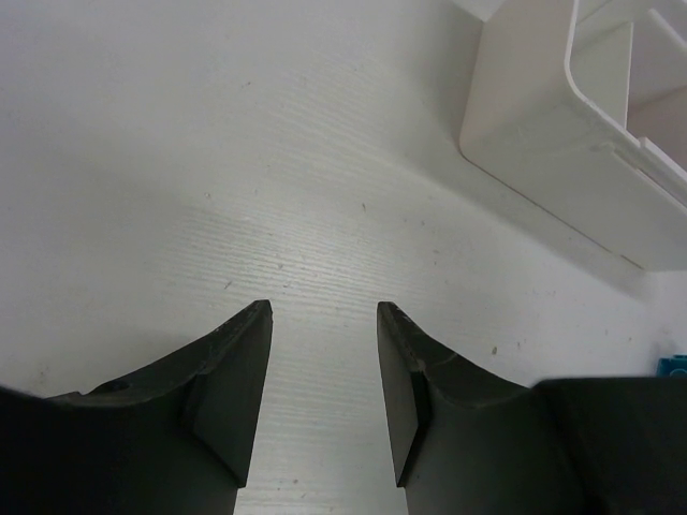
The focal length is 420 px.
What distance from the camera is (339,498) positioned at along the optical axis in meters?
0.213

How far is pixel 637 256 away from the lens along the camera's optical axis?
0.353 metres

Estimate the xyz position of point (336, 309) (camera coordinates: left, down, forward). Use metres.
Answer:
(0.005, 0.025, 0.229)

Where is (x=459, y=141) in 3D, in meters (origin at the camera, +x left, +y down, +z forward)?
(-0.079, -0.085, 0.290)

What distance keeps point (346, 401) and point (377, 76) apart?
19.9 cm

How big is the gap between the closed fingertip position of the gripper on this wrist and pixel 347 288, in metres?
0.085

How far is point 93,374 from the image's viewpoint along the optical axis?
17.2cm

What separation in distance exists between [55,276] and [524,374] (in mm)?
279

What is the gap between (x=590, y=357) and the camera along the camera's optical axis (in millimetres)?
325

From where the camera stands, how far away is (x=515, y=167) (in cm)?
28.3

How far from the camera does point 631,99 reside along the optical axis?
1.166 ft

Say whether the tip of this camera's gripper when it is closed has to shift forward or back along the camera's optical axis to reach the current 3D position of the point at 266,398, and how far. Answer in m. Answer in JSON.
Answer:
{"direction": "forward", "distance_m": 0.054}

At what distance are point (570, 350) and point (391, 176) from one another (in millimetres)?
193

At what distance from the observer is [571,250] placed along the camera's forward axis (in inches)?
13.16

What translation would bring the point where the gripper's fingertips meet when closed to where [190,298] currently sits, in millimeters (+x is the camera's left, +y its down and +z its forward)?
(66, 0, 45)

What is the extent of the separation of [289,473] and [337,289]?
0.095 m

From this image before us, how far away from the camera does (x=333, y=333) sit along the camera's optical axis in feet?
0.741

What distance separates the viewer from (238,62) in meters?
0.224

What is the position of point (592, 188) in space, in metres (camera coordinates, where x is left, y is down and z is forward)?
(-0.165, -0.050, 0.278)

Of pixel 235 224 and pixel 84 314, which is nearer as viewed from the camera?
pixel 84 314

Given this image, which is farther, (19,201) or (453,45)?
(453,45)

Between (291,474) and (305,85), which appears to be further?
(305,85)

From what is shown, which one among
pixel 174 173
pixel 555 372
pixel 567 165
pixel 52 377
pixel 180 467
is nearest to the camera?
pixel 180 467

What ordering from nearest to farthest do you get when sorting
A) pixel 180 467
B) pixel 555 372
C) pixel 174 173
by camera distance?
pixel 180 467 → pixel 174 173 → pixel 555 372

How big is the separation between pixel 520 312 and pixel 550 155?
109mm

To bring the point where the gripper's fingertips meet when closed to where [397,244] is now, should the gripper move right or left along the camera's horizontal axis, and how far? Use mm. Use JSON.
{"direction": "right", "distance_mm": 37}

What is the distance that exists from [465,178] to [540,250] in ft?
0.279
